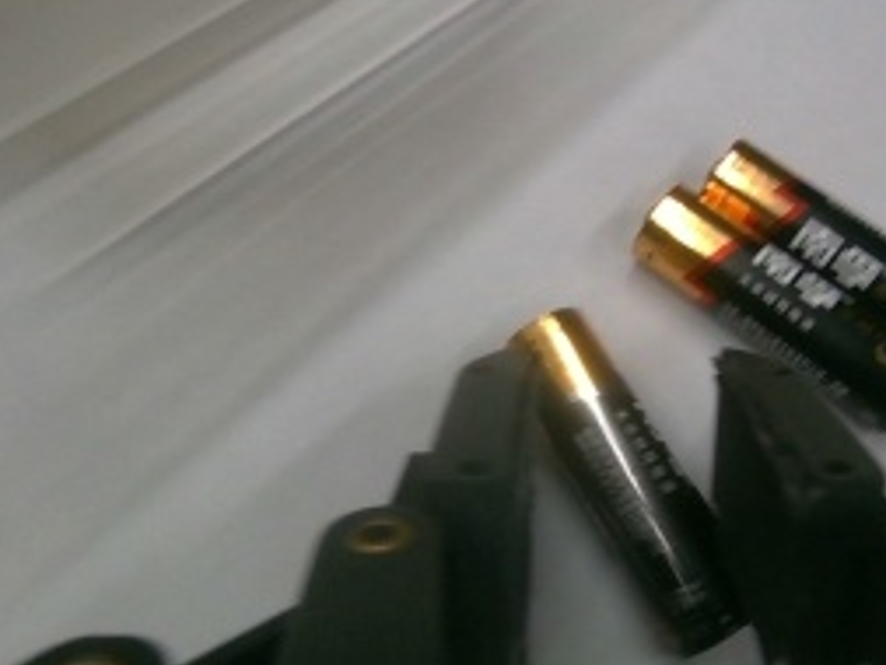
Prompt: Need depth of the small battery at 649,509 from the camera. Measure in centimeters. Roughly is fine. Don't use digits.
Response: Nine centimetres

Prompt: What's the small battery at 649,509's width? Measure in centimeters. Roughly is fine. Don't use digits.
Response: One centimetre

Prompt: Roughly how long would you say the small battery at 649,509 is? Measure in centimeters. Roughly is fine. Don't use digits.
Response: Five centimetres

